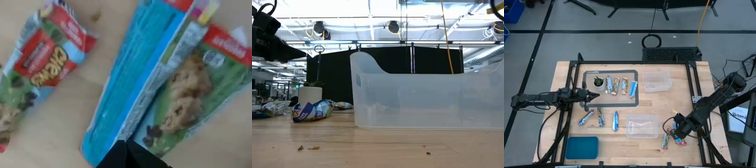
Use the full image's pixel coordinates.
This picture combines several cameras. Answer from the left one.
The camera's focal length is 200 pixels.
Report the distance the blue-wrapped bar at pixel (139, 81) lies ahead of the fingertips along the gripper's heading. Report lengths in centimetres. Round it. 3 centimetres
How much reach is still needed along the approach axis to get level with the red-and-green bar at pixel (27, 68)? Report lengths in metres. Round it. 0.04 metres
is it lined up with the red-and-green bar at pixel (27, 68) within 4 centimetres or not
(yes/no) no
